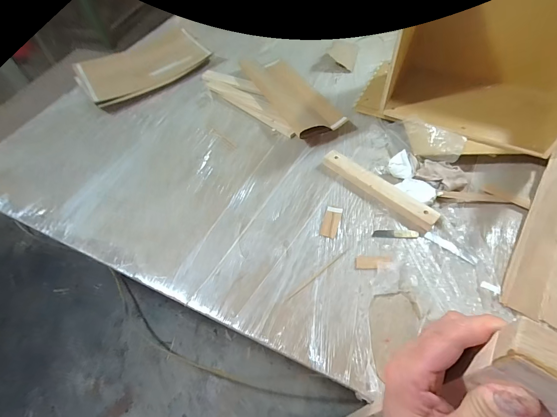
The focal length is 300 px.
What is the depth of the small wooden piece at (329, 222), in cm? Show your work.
Edges: (335, 207), (326, 237)
Actual size parallel to the image plane: about 6.9 cm
Size in pixels = sqrt((335 - 326)^2 + (237 - 207)^2) = 31 px
Depth = focal length * actual size / size in pixels = 300 * 6.9 / 31 = 66.8 cm
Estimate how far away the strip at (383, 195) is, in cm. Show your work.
Edges: (323, 159), (434, 225)
Actual size parallel to the image plane: about 30.0 cm
Size in pixels = sqrt((434 - 323)^2 + (225 - 159)^2) = 129 px
Depth = focal length * actual size / size in pixels = 300 * 30.0 / 129 = 69.8 cm
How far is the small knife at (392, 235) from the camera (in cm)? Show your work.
Edges: (372, 234), (419, 234)
Actual size parallel to the image plane: about 9.8 cm
Size in pixels = 419 - 372 = 47 px
Depth = focal length * actual size / size in pixels = 300 * 9.8 / 47 = 62.6 cm
